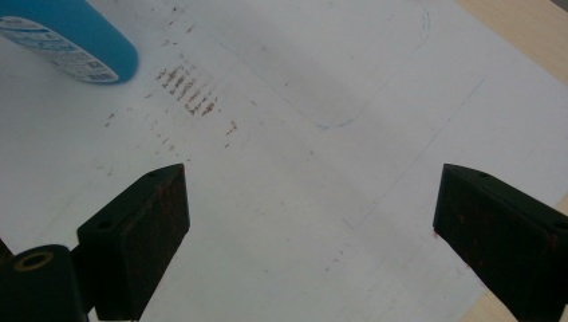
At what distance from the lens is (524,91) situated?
1.033 ft

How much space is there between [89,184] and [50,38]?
5.78 inches

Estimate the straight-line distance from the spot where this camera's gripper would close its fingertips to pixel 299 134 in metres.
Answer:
0.205

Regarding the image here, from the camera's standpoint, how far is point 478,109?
313 mm

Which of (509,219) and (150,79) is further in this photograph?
(150,79)

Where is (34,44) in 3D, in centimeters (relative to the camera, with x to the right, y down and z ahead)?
(-21.8, -10.1, 25.3)

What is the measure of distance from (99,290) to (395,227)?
0.283 m

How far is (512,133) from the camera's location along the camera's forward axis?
1.011 feet

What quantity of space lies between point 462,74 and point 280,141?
215 millimetres

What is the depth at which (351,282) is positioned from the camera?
0.948 feet

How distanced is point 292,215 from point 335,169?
6.5cm

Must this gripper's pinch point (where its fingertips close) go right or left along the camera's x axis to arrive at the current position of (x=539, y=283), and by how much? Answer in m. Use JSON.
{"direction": "right", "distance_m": 0.044}

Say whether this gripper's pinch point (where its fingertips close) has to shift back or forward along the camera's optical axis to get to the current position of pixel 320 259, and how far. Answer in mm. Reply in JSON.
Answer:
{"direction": "forward", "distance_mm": 181}

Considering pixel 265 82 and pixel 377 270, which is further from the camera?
pixel 265 82

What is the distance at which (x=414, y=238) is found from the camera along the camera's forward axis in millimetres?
294

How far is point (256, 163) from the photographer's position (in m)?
0.311

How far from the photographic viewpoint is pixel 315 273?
29.1 centimetres

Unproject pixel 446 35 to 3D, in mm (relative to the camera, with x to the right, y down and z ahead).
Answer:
(185, -142, 328)

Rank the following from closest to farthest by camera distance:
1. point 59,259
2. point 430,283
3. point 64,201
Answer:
1. point 59,259
2. point 430,283
3. point 64,201

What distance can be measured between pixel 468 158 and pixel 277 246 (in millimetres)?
219

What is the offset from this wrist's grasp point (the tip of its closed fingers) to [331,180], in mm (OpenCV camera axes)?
(42, 14, 193)

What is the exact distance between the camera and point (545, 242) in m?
0.058

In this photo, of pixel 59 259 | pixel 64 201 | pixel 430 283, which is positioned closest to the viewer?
pixel 59 259

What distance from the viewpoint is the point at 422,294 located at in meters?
0.285

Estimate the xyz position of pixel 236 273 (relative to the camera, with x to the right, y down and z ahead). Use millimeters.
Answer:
(-47, 113, 294)

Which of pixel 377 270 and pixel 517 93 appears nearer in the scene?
pixel 377 270

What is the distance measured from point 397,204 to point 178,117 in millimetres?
252
